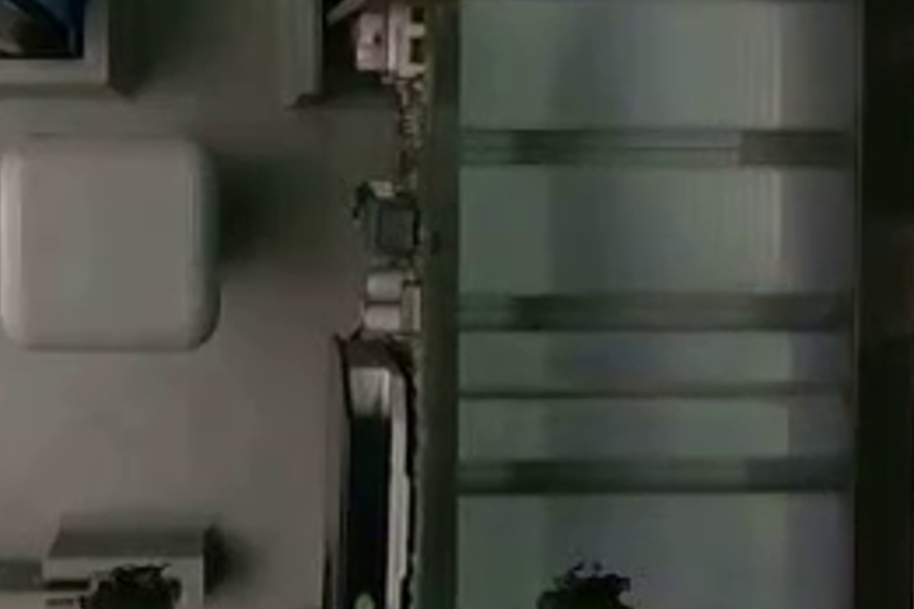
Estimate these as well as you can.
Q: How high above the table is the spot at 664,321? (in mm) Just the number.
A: 0
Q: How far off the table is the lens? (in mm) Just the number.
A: 328
